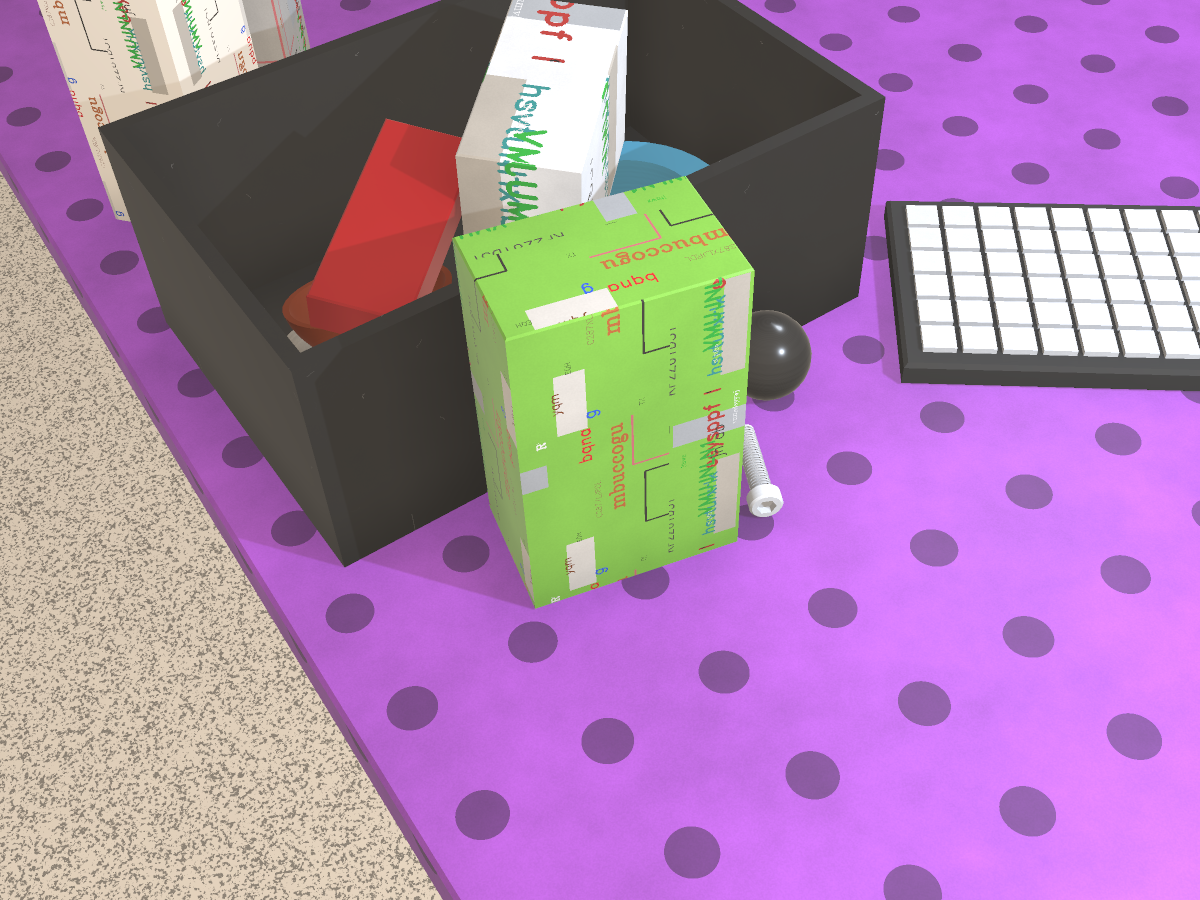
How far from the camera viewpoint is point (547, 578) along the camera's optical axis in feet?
1.908

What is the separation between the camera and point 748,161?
60.5 centimetres

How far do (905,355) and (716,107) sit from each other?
6.89 inches

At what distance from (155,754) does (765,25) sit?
0.989m

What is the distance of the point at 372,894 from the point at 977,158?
2.754 ft

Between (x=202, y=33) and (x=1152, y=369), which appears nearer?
(x=1152, y=369)

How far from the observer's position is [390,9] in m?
0.933

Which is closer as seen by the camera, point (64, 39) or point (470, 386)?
point (470, 386)

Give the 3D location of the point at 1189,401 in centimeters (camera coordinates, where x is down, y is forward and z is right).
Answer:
(-2.3, 66.4, 28.1)

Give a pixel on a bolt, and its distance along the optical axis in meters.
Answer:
(758, 479), 0.624 meters

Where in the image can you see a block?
(390, 229)

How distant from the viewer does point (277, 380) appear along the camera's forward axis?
1.815ft

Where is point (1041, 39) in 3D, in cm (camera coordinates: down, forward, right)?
(-26.0, 88.2, 28.0)

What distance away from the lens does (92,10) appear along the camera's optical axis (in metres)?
0.681

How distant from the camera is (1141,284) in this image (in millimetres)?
701

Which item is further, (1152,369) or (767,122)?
(767,122)

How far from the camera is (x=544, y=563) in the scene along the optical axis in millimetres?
574

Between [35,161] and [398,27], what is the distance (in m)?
0.275

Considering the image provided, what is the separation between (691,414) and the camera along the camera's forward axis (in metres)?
0.543
